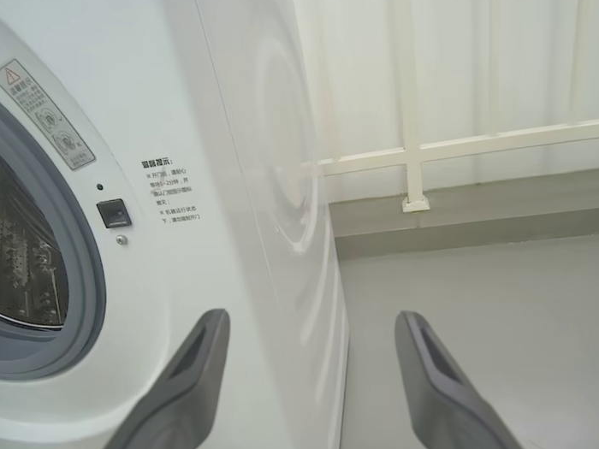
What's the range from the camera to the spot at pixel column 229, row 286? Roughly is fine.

approximately 322 millimetres

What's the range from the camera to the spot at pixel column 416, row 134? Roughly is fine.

approximately 1165 millimetres

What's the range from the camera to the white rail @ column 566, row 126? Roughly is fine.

approximately 1111 millimetres

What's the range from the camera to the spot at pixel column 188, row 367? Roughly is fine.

approximately 86 millimetres

